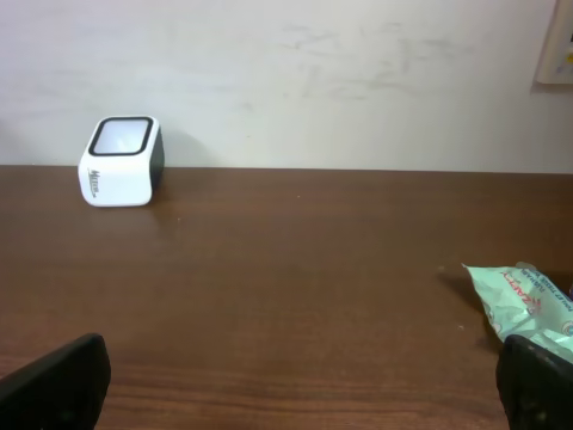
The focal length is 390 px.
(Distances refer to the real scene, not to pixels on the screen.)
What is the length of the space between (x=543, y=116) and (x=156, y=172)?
1.906ft

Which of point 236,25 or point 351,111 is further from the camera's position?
point 351,111

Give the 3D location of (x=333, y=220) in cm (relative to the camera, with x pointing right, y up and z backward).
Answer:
(6.0, -0.7, -48.9)

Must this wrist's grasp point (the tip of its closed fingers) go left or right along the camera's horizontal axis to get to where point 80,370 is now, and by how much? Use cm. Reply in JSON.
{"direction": "left", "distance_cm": 4.8}

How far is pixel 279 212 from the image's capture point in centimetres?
50.9

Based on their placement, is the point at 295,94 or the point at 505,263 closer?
the point at 505,263

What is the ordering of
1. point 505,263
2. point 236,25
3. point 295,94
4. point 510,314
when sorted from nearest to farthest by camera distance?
point 510,314
point 505,263
point 236,25
point 295,94

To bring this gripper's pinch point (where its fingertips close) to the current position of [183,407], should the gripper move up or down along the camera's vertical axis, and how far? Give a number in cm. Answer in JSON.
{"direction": "down", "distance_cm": 9.9}

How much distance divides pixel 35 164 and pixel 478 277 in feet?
2.24

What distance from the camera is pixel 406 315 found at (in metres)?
0.34

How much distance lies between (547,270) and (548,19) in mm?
349

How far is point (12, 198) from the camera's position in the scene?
0.55 m

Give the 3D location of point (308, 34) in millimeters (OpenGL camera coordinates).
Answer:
(31, 251, -535)

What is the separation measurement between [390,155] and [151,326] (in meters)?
0.44

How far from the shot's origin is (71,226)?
0.48 metres

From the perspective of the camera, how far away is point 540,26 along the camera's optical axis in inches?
20.09

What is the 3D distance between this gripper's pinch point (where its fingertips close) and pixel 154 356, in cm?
25.1

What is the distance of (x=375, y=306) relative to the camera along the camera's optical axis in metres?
0.35

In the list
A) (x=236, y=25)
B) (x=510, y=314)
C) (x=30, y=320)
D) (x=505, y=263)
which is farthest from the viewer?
(x=236, y=25)

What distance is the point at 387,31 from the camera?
527 mm

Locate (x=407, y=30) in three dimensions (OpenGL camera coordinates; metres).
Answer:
(0.167, 0.254, -0.525)

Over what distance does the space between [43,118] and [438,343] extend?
25.25 inches

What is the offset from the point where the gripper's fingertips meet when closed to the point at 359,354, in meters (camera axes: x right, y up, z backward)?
(0.056, -0.076, -0.212)

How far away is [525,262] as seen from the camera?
40.8cm

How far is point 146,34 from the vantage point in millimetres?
545

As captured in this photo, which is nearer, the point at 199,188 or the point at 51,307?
the point at 51,307

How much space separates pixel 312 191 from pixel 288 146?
0.10 meters
